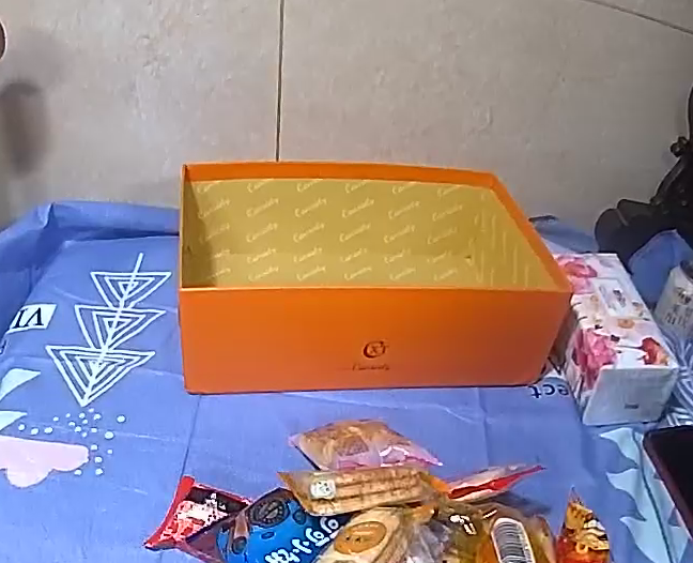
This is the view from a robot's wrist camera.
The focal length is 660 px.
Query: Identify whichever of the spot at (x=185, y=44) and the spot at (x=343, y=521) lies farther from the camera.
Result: the spot at (x=185, y=44)
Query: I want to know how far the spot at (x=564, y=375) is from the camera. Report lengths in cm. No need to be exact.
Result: ~64 centimeters
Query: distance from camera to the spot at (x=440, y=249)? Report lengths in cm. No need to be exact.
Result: ~77 centimeters
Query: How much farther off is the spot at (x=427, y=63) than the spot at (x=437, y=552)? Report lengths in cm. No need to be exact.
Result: ~31 centimeters
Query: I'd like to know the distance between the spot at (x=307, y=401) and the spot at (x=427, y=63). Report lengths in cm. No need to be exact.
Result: ~40 centimeters
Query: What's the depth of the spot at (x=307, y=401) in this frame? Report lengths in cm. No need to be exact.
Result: ~57 centimeters
